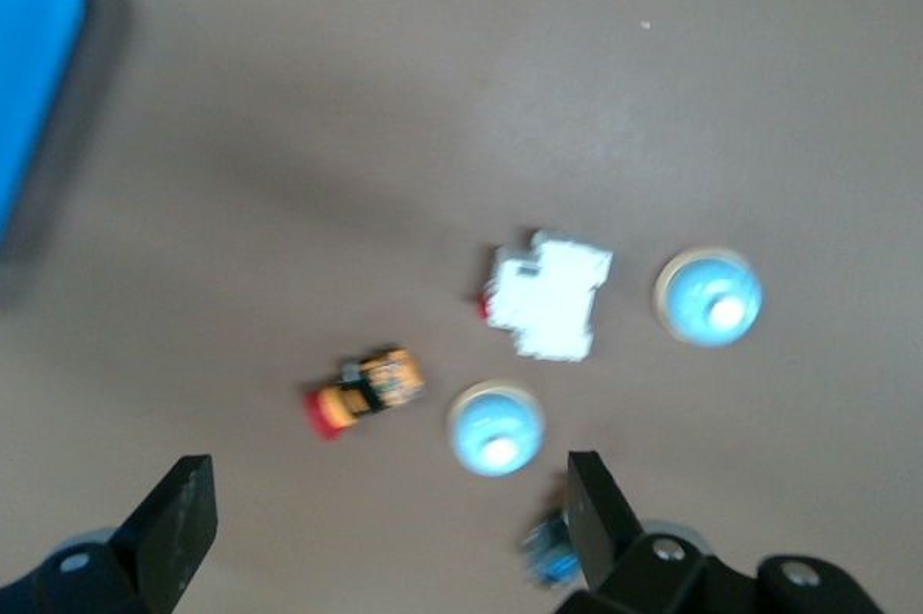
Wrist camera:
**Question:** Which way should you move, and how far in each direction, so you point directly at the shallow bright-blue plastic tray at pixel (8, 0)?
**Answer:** Left by 10.0 inches, then up by 7.4 inches

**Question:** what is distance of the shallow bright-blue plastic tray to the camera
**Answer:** 14.8 inches

